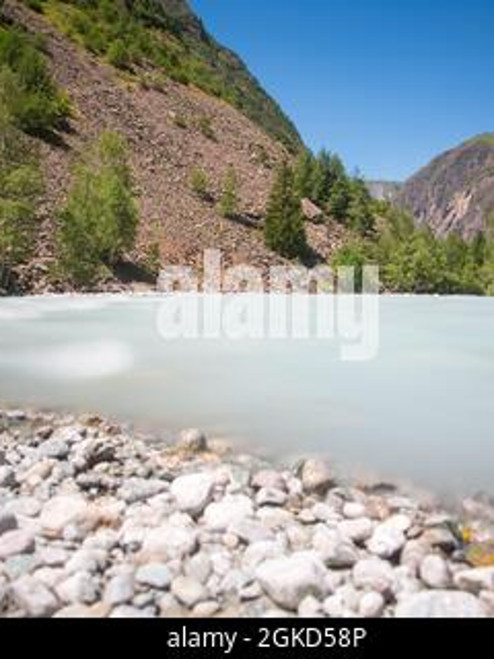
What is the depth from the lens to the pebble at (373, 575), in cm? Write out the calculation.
Edge pixels: (351, 575), (394, 575)
Real size across the view ≈ 27.9 cm
Size in pixels = 394 - 351 = 43 px
Focal length ≈ 490 px
Distance from the camera = focal length * real size / size in pixels = 490 * 27.9 / 43 = 317.9 cm
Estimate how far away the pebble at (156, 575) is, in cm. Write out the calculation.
Edge pixels: (135, 575), (173, 575)
Real size across the view ≈ 24.9 cm
Size in pixels = 173 - 135 = 38 px
Distance from the camera = focal length * real size / size in pixels = 490 * 24.9 / 38 = 321.1 cm
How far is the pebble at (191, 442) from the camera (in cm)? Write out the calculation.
Edge pixels: (178, 440), (207, 440)
Real size across the view ≈ 33.1 cm
Size in pixels = 207 - 178 = 29 px
Distance from the camera = focal length * real size / size in pixels = 490 * 33.1 / 29 = 559.3 cm
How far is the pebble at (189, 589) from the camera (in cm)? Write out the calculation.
Edge pixels: (175, 578), (201, 601)
Real size across the view ≈ 21.7 cm
Size in pixels = sqrt((201 - 175)^2 + (601 - 578)^2) = 35 px
Distance from the camera = focal length * real size / size in pixels = 490 * 21.7 / 35 = 303.8 cm
